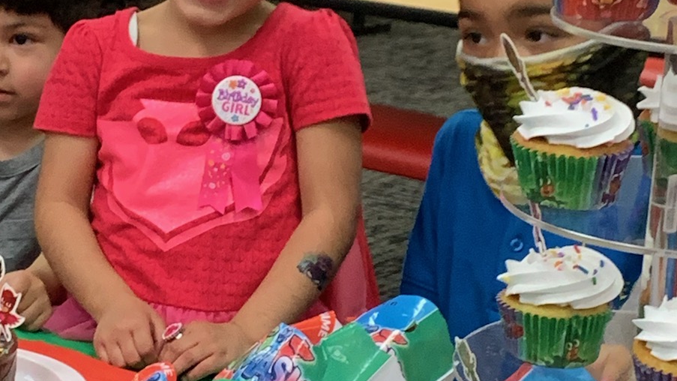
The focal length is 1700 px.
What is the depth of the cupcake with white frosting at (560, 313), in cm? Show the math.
Opposite edges: (498, 294), (620, 294)
Actual span ≈ 7.7 cm
Span in pixels = 620 − 498 = 122 px
Distance from the camera = focal length × actual span ÷ span in pixels = 1700 × 7.7 ÷ 122 = 107.3 cm
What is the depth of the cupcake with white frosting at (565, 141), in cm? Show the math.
Opposite edges: (511, 147), (633, 147)
Actual span ≈ 7.4 cm
Span in pixels = 633 − 511 = 122 px
Distance from the camera = focal length × actual span ÷ span in pixels = 1700 × 7.4 ÷ 122 = 103.1 cm
